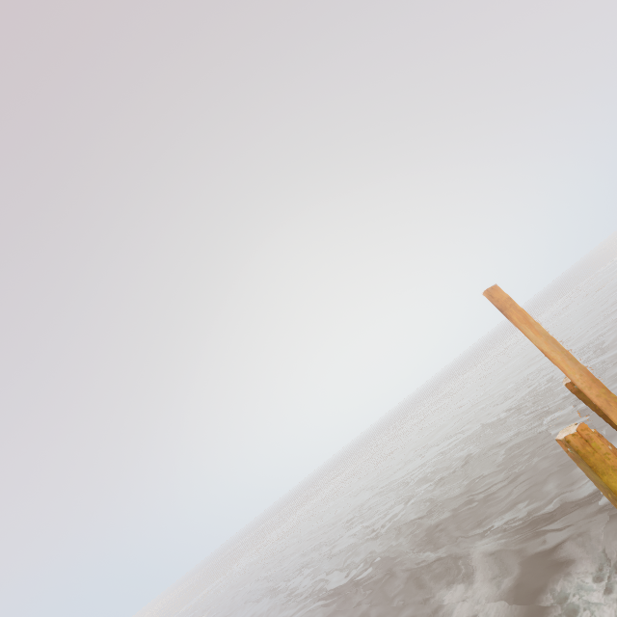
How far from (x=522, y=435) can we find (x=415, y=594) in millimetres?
10964

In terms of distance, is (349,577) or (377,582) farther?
(349,577)

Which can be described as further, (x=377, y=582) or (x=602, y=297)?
(x=602, y=297)

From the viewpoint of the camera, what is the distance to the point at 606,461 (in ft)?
14.5

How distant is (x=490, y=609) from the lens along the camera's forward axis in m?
8.30

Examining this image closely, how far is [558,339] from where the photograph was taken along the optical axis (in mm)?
35594

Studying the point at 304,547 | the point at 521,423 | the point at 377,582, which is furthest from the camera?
the point at 304,547

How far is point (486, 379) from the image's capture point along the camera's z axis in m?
49.2

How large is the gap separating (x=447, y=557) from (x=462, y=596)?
2.65 metres

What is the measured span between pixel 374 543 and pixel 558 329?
40050mm

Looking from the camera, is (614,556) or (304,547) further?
(304,547)

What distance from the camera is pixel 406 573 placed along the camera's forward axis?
43.2 ft

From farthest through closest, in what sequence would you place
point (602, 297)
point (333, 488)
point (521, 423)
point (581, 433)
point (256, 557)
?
point (333, 488)
point (256, 557)
point (602, 297)
point (521, 423)
point (581, 433)

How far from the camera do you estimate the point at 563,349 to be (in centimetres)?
526

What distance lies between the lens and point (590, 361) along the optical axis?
20812mm

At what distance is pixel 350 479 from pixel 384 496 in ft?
114

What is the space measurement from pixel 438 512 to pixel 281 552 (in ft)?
112

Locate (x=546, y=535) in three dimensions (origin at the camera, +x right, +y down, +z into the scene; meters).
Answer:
(7.16, 6.84, 9.29)

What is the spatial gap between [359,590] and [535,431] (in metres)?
12.3

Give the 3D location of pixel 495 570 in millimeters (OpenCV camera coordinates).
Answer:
(5754, 8073, 9516)

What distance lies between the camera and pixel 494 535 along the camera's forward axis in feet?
36.5

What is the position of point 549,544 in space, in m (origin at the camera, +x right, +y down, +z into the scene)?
(6.94, 6.80, 8.90)

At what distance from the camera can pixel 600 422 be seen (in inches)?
506
